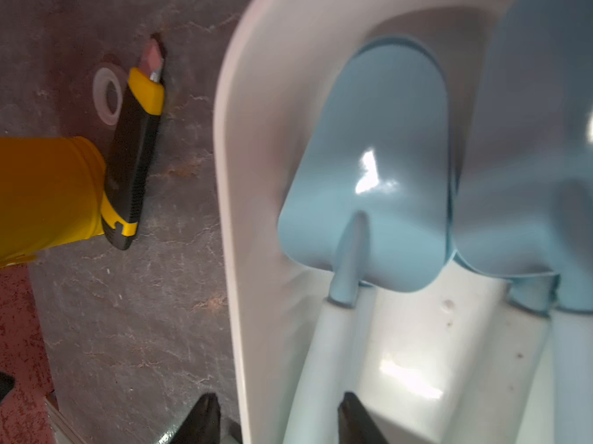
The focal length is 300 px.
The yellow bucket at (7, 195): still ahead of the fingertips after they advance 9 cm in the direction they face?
yes

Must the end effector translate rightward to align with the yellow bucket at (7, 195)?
no

